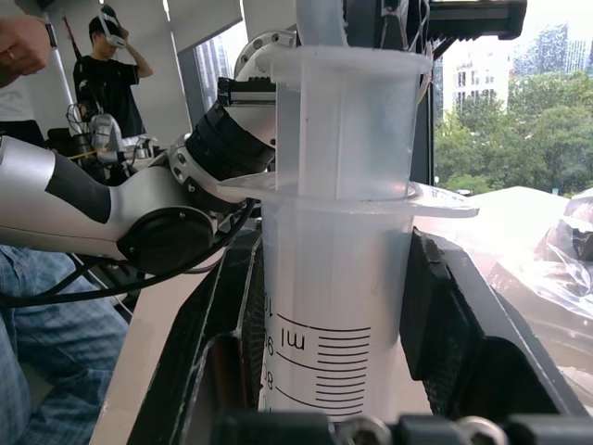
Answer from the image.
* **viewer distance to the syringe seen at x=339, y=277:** 0.074 m
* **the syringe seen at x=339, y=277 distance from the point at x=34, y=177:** 0.228 m
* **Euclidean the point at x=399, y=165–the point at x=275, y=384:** 0.060 m
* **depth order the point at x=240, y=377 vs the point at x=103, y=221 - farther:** the point at x=103, y=221
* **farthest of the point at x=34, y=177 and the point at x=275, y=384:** the point at x=34, y=177
